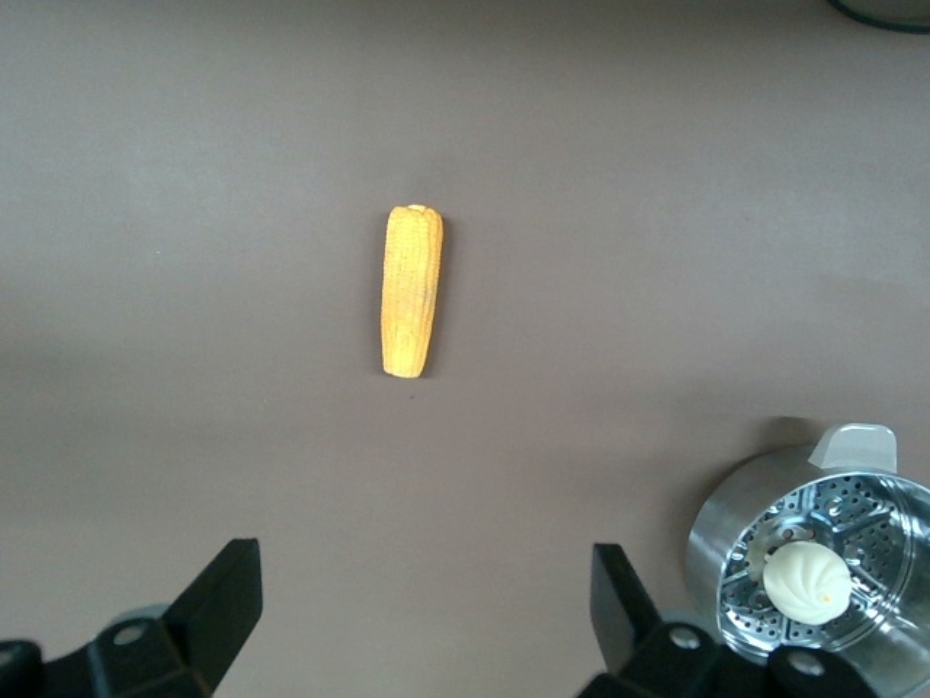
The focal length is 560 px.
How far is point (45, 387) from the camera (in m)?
0.555
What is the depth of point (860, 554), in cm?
57.6
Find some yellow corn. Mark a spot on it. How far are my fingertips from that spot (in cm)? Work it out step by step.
Where the fingertips would meet: at (431, 556), depth ≈ 16.4 cm
Yellow corn: at (414, 226), depth ≈ 48.6 cm
Forward = object depth - fingertip depth = 48.6 - 16.4 = 32.2 cm
Right of the fingertips ≈ -3.6 cm
Down from the fingertips ≈ -16.8 cm
Total distance = sqrt(forward^2 + right^2 + down^2) = sqrt(32.2^2 + (-3.6)^2 + (-16.8)^2) = 36.5 cm
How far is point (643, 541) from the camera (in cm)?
58.1
